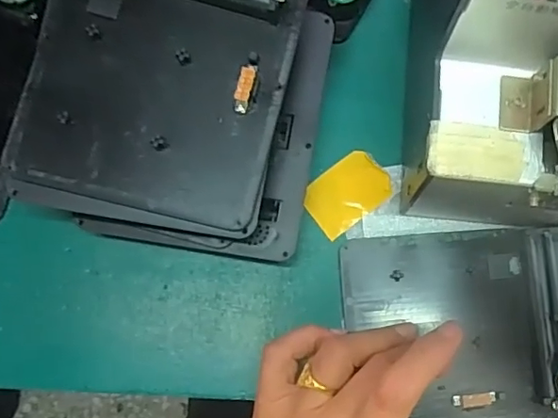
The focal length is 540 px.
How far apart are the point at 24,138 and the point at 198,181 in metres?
0.076

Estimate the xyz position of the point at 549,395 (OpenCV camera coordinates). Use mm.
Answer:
(147, 101, 262)

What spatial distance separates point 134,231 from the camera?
0.920 ft

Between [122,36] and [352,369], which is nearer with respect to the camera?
[352,369]

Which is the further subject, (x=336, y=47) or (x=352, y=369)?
(x=336, y=47)

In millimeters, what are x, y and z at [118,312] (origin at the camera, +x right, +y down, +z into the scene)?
(-83, 56, 303)

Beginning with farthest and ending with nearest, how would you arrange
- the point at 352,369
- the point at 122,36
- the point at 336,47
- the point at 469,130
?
the point at 336,47 → the point at 122,36 → the point at 352,369 → the point at 469,130

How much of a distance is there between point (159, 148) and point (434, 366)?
0.159 meters

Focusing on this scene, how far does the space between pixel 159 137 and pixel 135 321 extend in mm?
102

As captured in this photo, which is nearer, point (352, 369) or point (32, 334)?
point (352, 369)

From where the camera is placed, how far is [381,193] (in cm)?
30.3

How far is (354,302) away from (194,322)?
86mm

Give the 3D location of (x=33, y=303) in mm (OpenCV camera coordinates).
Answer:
(-125, 52, 307)

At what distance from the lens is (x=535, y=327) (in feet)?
0.897

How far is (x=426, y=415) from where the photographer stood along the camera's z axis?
27.5 centimetres

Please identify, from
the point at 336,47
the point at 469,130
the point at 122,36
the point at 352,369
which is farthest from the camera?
the point at 336,47

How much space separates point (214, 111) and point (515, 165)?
0.464 ft

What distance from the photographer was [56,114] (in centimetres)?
27.0

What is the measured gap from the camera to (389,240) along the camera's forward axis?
0.297 meters

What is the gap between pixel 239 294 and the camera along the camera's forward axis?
0.976 feet

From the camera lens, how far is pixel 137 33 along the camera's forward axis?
279 mm

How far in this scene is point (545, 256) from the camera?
0.279m

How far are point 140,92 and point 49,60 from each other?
4.2 cm
